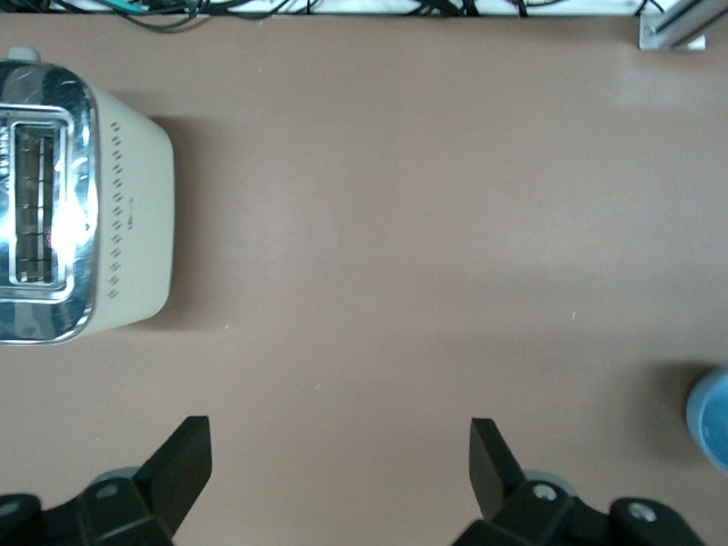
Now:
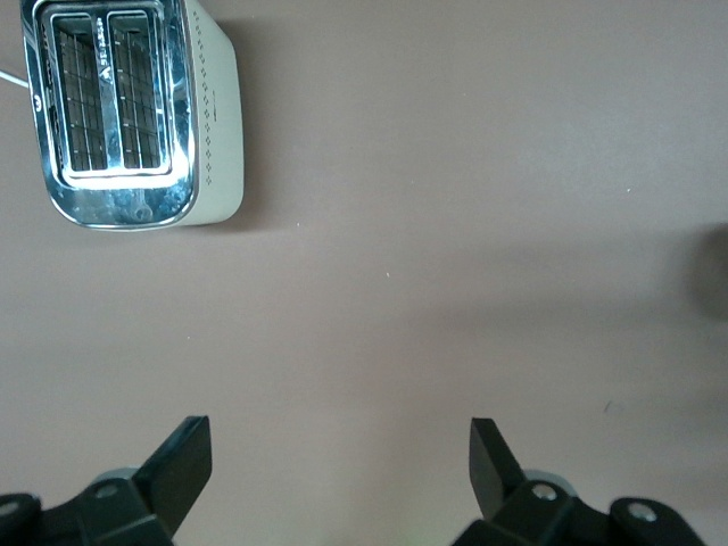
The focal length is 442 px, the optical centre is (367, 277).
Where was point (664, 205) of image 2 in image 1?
[613, 332]
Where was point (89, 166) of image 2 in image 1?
out of view
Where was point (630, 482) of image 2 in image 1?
out of view
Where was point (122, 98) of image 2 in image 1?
[25, 205]
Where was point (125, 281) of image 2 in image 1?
[37, 373]
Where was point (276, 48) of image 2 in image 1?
[218, 146]
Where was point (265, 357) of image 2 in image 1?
hidden
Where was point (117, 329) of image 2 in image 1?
[22, 424]
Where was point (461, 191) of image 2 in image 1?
[400, 304]
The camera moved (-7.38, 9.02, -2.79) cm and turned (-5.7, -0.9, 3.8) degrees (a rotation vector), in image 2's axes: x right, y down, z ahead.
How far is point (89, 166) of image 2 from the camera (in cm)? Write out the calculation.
Same point in image 1: out of view, so can't triangulate
Estimated depth ≈ 43.9 cm
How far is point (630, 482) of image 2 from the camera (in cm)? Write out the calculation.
Same point in image 1: out of view, so can't triangulate
Estimated depth ≈ 65.2 cm
